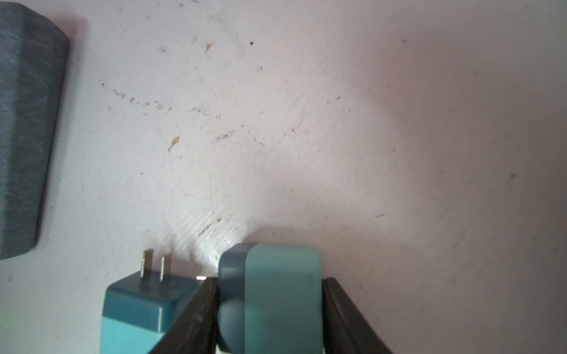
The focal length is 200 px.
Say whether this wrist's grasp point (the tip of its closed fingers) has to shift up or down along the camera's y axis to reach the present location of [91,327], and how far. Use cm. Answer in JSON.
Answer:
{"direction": "down", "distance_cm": 4.0}

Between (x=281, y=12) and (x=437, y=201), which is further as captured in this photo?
(x=281, y=12)

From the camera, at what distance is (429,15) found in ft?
0.337

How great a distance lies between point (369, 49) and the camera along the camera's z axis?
107 millimetres

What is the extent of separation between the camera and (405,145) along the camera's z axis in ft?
0.328

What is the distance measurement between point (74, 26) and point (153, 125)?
0.362 ft

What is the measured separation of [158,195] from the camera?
125 millimetres

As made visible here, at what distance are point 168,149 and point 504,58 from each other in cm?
18.3

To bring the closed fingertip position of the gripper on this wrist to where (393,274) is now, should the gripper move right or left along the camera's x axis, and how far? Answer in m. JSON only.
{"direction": "right", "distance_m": 0.057}

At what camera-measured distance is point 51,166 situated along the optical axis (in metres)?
0.145

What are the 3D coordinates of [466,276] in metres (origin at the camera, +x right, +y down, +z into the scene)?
(0.088, 0.043, 0.091)

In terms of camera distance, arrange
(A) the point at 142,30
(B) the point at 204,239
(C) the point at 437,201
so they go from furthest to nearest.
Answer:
1. (A) the point at 142,30
2. (B) the point at 204,239
3. (C) the point at 437,201

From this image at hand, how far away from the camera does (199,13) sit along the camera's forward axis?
130 mm

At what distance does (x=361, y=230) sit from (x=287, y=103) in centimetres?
7.5

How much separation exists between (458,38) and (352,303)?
129 millimetres

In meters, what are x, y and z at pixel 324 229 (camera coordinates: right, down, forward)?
(0.026, 0.026, 0.105)

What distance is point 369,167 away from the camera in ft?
0.336

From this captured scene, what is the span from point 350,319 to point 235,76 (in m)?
0.126

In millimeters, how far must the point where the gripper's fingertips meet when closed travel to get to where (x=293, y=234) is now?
26

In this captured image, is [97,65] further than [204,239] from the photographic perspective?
Yes

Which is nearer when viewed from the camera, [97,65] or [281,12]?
[281,12]

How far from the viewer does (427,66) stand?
0.331 ft

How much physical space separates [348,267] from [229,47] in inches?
5.38

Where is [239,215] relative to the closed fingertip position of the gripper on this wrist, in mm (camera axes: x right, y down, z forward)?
(-21, -30, 19)

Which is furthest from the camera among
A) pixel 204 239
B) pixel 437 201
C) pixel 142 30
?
pixel 142 30

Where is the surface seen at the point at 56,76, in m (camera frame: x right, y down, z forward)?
(-0.158, -0.068, 0.143)

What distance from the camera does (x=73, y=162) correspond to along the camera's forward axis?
141 millimetres
